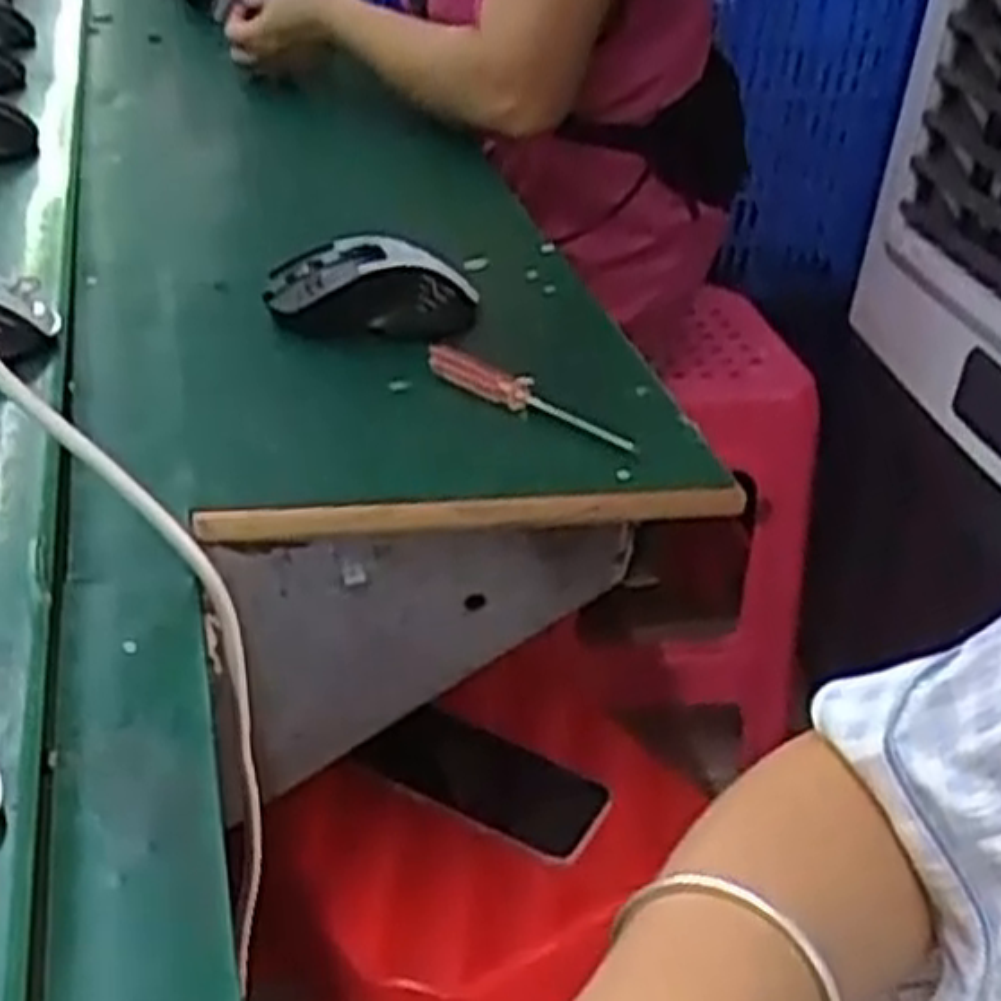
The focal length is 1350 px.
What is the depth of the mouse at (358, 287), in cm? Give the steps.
Edges: (265, 287), (480, 296)
Physical size across the line of sight ≈ 11.5 cm
Apparent size = sqrt((480 - 265)^2 + (296 - 287)^2) = 215 px
Depth = focal length * physical size / apparent size = 1350 * 11.5 / 215 = 72.2 cm
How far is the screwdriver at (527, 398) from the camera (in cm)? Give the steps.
Edges: (427, 361), (635, 443)
Physical size across the line of sight ≈ 11.0 cm
Apparent size = sqrt((635 - 427)^2 + (443 - 361)^2) = 224 px
Depth = focal length * physical size / apparent size = 1350 * 11.0 / 224 = 66.3 cm
